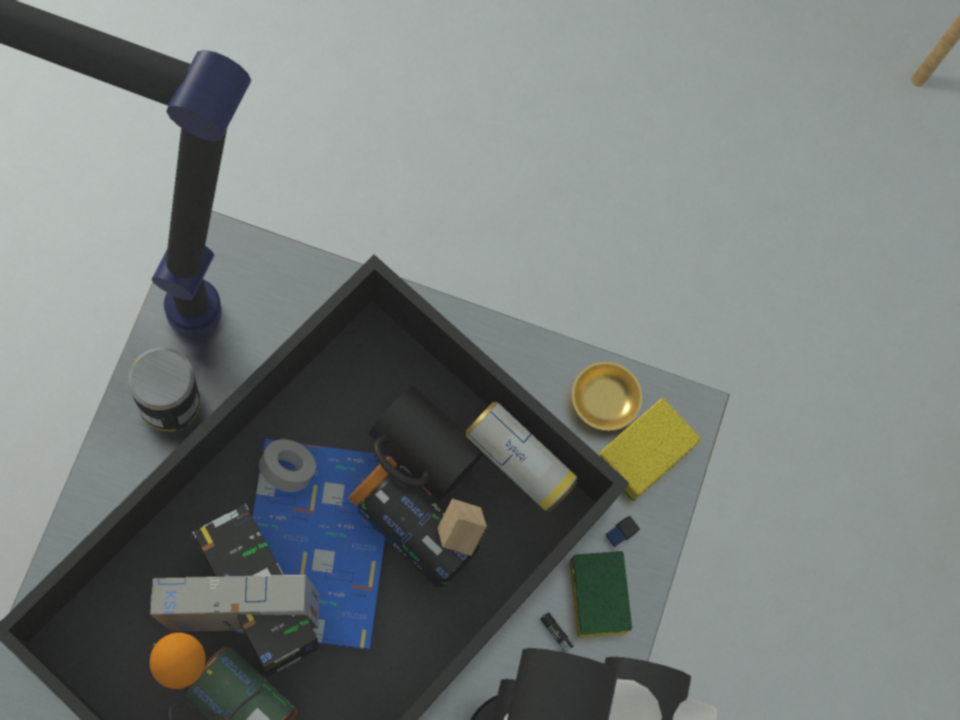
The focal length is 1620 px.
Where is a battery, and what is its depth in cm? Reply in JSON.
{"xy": [557, 632], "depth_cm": 190.1}
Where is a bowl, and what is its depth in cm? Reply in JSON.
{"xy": [607, 395], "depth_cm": 200.1}
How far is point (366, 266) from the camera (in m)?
1.90
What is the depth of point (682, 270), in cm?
296.1
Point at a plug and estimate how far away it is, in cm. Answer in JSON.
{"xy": [622, 531], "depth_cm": 194.2}
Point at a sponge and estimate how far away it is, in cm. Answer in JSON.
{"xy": [600, 594], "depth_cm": 189.9}
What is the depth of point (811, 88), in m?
3.09
